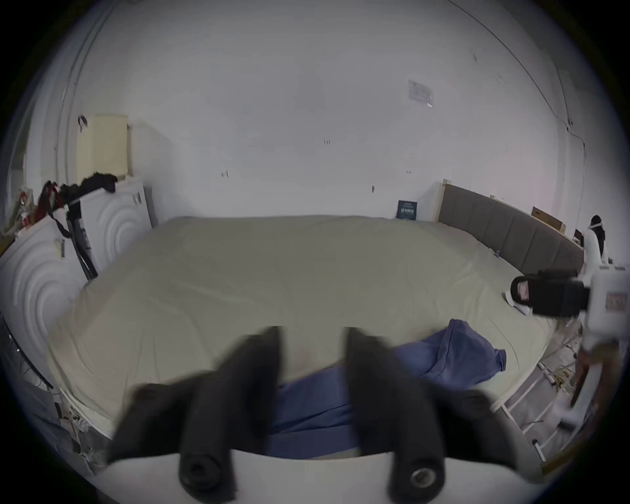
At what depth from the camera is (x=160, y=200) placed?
3.327 ft

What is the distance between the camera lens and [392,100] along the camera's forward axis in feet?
2.961

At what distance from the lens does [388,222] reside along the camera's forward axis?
109.4 cm

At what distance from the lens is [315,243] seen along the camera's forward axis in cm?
76.4

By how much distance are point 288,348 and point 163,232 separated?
3.143ft

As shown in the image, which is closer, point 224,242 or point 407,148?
point 224,242

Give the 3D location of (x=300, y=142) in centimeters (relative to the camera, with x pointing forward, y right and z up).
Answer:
(100.0, -9.3, 66.5)

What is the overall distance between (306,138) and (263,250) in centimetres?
76.0

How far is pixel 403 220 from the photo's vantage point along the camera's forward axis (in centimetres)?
116.4

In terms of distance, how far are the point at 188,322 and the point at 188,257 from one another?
0.337 m

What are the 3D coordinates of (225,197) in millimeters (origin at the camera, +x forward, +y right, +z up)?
(1089, -583, 363)

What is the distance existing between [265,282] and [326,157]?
2.926 ft

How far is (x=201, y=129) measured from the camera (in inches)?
33.80

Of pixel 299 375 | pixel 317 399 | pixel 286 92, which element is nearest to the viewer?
pixel 317 399

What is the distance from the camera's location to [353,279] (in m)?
0.560

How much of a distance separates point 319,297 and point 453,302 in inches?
16.64

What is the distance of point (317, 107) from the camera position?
2.960 feet

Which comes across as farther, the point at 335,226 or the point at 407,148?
the point at 407,148

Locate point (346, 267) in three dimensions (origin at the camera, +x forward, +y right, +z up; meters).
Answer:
(0.616, 0.105, -0.050)

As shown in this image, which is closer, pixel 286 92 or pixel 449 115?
pixel 286 92

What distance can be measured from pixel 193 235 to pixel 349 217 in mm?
886

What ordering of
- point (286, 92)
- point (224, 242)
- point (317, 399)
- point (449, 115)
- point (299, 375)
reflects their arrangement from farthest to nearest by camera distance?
point (449, 115) → point (286, 92) → point (224, 242) → point (299, 375) → point (317, 399)

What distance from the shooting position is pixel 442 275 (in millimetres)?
586
